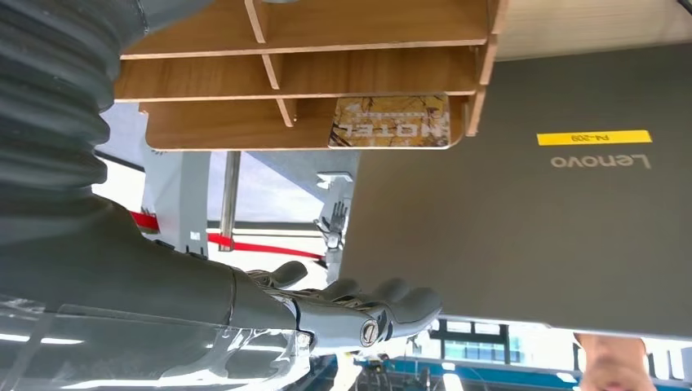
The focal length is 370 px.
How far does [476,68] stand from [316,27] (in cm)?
7.9

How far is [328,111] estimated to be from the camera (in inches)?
8.29

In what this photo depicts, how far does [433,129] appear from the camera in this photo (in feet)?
0.530

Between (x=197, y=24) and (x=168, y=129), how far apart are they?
7.4 centimetres

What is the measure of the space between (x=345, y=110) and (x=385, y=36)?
0.039 meters

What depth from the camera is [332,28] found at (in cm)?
16.7

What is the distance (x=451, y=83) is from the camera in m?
0.173

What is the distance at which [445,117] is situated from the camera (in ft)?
0.540

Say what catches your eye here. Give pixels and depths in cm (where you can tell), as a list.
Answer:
- tray [311,81]
- laptop lid [522,212]
- patterned card marked MOTEL [390,122]: 16.9 cm

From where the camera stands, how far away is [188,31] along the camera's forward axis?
18.3 cm

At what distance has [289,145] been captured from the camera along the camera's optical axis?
209 mm

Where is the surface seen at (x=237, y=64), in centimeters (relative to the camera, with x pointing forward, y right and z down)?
(20.0, -6.0, -7.3)

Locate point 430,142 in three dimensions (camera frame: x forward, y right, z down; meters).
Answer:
(0.157, 0.037, -0.023)

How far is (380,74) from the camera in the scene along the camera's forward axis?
182 mm

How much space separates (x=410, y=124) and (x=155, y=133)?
16.2 centimetres
